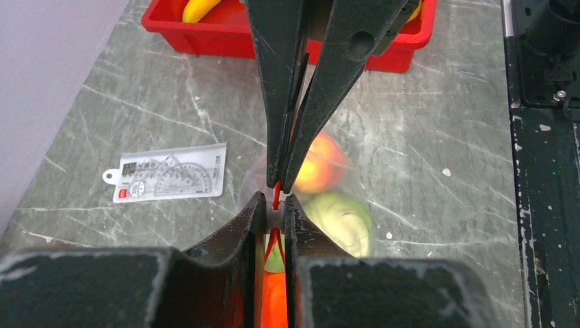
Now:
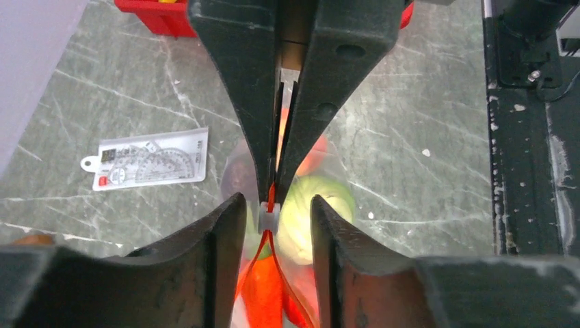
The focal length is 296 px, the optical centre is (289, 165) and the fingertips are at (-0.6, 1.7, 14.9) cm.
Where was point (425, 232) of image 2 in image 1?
[446, 255]
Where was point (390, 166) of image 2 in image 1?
[409, 185]
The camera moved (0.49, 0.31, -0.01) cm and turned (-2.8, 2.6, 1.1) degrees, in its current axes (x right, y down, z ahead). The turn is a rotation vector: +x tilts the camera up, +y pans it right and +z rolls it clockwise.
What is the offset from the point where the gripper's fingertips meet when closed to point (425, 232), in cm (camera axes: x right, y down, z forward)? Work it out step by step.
In image 1: (446, 255)
Lens distortion: small
Without the rotation = (446, 255) rotated by (2.8, -2.6, -1.1) degrees = (429, 235)
Shift in x = 429 − 425 = 4 px, too small to triangulate
Depth ≈ 33.7 cm
Right of the camera ≈ 15.7 cm
Down from the camera ≈ 7.7 cm
From the fingertips = (right, down, depth) − fingertips = (15.7, 7.7, 33.7) − (-0.6, 1.7, 14.9) = (16.3, 6.0, 18.8) cm
Between the fingers? no
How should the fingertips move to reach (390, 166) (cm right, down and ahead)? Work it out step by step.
In image 1: (409, 185)
Lens distortion: small
Without the rotation = (409, 185) rotated by (2.8, -2.6, -1.1) degrees = (394, 168)
Shift in x = 394 − 390 = 4 px, too small to triangulate
Depth ≈ 37.0 cm
Right of the camera = (x − centre x) × depth ÷ focal length = (390 − 289) × 37.0 ÷ 296 = 12.6 cm
Down from the camera = (y − centre y) × depth ÷ focal length = (166 − 165) × 37.0 ÷ 296 = 0.1 cm
From the fingertips = (right, down, depth) − fingertips = (12.6, 0.1, 37.0) − (-0.6, 1.7, 14.9) = (13.2, -1.6, 22.1) cm
Between the fingers? no
